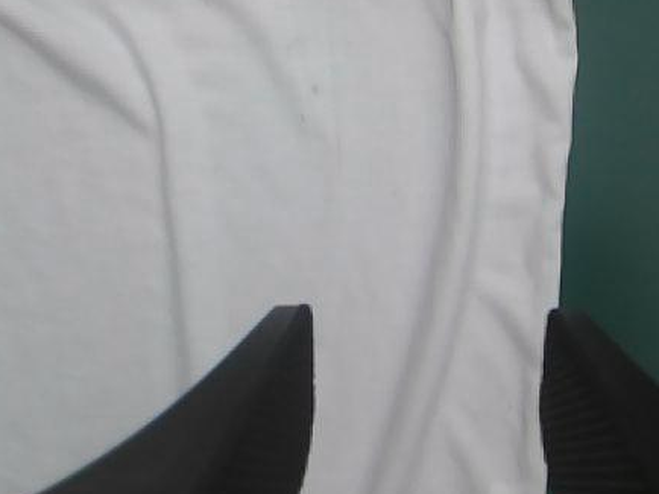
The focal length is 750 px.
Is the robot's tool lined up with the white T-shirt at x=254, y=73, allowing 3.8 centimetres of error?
no

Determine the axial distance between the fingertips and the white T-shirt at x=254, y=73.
244 millimetres

